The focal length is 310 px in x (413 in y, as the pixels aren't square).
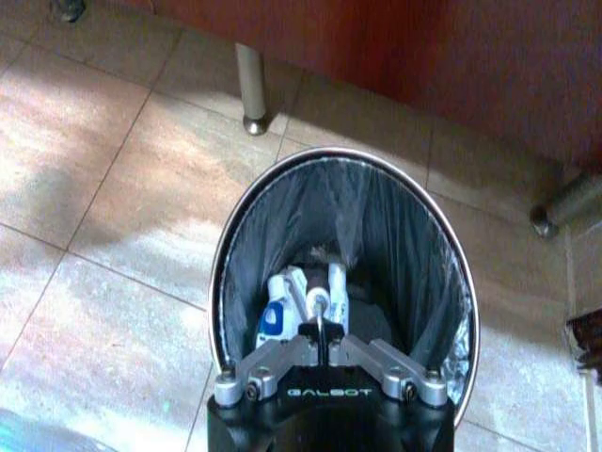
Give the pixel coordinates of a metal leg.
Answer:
(250, 88)

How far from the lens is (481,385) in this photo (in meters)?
0.520

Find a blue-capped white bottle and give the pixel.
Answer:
(273, 320)

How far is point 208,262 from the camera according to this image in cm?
56.2
